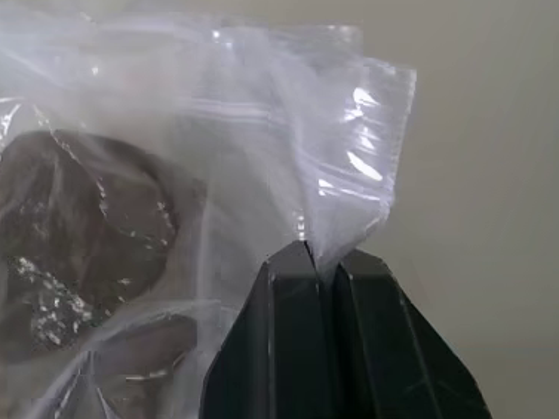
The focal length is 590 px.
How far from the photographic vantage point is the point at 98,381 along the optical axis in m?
0.111

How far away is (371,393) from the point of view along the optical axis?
62mm

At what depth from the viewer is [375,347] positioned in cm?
6.7

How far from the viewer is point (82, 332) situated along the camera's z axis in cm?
11.9

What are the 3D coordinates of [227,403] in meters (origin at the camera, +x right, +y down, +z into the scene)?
(-0.006, 0.022, 0.064)

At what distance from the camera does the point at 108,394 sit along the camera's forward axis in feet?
0.358

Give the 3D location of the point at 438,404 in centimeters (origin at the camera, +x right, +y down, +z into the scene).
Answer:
(1.7, 2.1, 6.3)

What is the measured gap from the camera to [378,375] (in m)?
0.064

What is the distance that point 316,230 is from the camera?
0.091 meters

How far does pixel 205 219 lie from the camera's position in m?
0.119

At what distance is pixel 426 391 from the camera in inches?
2.51
